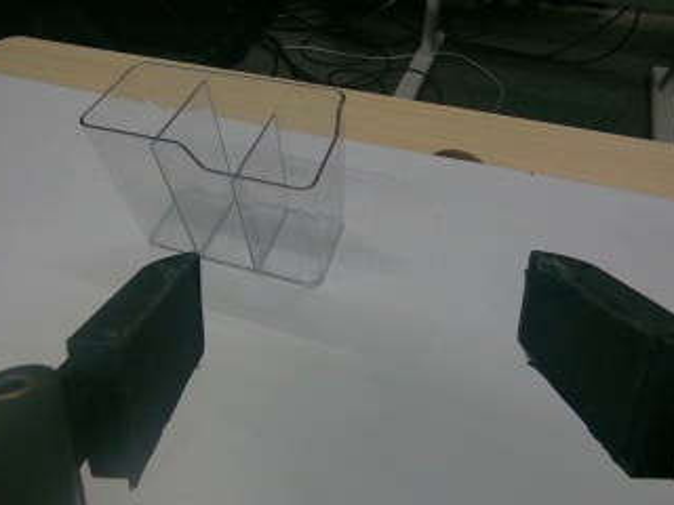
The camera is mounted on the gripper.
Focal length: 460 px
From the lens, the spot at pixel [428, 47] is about 150.2 cm away.
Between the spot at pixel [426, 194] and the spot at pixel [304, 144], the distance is 10.5 cm.
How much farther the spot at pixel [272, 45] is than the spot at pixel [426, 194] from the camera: 129.3 cm.
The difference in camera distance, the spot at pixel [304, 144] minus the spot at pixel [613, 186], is -9.5 cm.
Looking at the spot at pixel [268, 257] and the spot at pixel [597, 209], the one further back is the spot at pixel [597, 209].
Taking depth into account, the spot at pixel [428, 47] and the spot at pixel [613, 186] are 129.8 cm apart.
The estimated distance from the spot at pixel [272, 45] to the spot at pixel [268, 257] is 155.3 cm.
